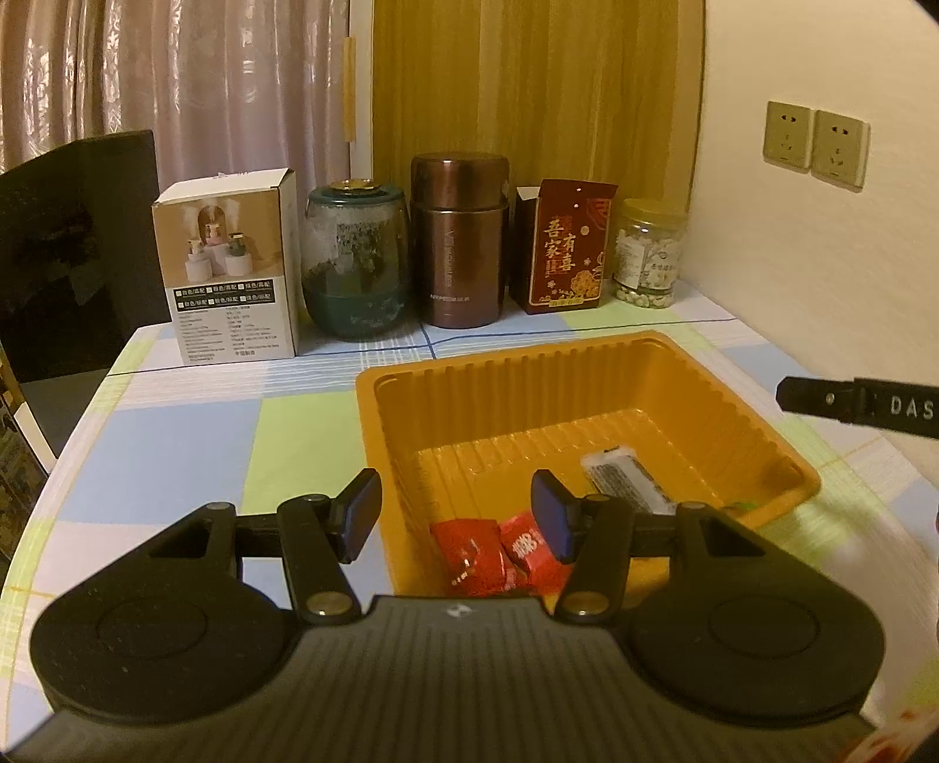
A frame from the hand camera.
**Question:** Need the farther of the red snack packet at (x=480, y=568) and the brown canister at (x=458, y=189) from the camera.
**Answer:** The brown canister is further away.

**Question:** how wide the brown canister at (x=458, y=189) is? Give it in inches. Roughly is fine.
**Answer:** 4 inches, roughly.

**Question:** At what distance from the camera does the nut jar at (x=650, y=234) appear? Give it in inches. Roughly is fine.
**Answer:** It's about 21 inches away.

